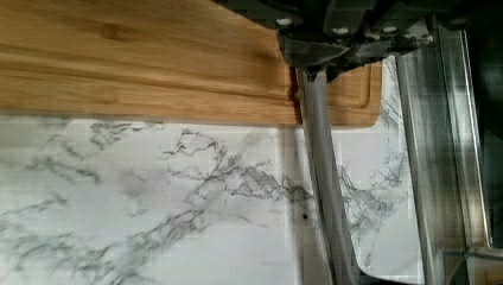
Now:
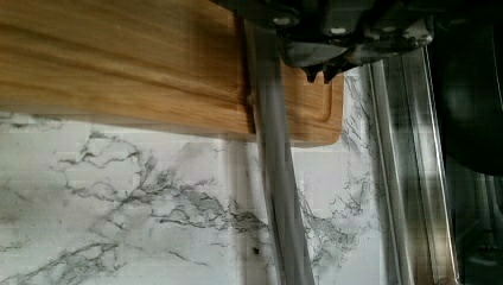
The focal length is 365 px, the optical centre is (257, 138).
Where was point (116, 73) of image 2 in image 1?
[199, 87]
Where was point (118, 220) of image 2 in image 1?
[203, 193]
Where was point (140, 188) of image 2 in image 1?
[217, 169]
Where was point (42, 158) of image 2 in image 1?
[152, 151]
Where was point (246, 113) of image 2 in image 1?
[294, 108]
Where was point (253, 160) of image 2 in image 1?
[301, 144]
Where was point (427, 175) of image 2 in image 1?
[463, 146]
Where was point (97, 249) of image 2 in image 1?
[190, 215]
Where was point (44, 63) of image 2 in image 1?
[153, 87]
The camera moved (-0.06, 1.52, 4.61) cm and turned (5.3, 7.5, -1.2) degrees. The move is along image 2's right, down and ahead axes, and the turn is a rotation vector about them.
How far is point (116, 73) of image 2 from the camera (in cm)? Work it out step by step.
In image 1: (199, 87)
Lens distortion: small
With the camera's turn undone = (199, 87) rotated by (-5.3, -7.5, 1.2) degrees = (150, 118)
Disparity in y = 118 - 73 = 45 px
Pixels from centre = 118 - 138 = -20 px
Depth = (focal length * move down - pixels from centre * move ahead) / disparity = (365 * 1.52 - (-20) * 4.61) / 45 = (554.8 - (-92.2)) / 45 = 647 / 45 = 14.4 cm
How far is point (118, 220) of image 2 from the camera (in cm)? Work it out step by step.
In image 1: (203, 193)
Lens distortion: small
With the camera's turn undone = (203, 193) rotated by (-5.3, -7.5, 1.2) degrees = (150, 229)
Disparity in x = 150 - 118 = 32 px
Pixels from centre = 150 - 257 = -107 px
Depth = (focal length * move right - pixels from centre * move ahead) / disparity = (365 * (-0.06) - (-107) * 4.61) / 32 = (-21.9 - (-493.27)) / 32 = 471.37 / 32 = 14.7 cm
